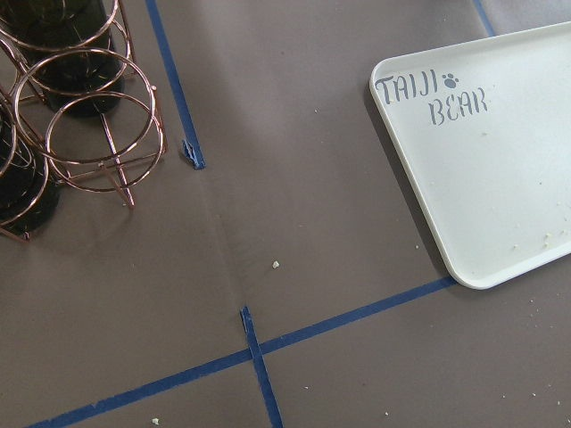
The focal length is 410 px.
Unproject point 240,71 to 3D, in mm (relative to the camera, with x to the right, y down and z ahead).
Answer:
(-48, -152, 435)

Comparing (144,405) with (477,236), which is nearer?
(144,405)

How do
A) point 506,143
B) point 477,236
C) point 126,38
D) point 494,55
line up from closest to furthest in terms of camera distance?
1. point 126,38
2. point 477,236
3. point 506,143
4. point 494,55

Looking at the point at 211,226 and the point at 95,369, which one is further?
the point at 211,226

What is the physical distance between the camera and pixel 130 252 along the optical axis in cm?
36.6

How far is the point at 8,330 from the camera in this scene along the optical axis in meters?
0.332

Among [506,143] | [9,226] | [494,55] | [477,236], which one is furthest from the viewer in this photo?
[494,55]

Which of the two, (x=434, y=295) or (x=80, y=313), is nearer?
(x=80, y=313)

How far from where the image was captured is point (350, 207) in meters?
0.420

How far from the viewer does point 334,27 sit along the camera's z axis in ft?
1.559

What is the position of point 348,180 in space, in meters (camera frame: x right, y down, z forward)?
(0.064, -0.037, 0.428)

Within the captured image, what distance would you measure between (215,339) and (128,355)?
72 millimetres

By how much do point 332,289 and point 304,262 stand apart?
36 mm

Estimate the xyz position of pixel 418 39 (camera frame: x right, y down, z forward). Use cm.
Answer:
(15.9, -21.1, 49.5)

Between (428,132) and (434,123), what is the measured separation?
0.014 meters

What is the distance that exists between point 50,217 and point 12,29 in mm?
153

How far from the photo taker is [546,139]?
1.621ft

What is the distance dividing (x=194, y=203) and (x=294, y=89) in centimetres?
16.5

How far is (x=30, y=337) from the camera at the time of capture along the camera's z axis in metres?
0.334

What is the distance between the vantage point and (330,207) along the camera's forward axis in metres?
0.416

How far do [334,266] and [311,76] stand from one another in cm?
20.8

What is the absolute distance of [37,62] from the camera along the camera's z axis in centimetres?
27.8

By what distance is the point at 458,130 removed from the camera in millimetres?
471
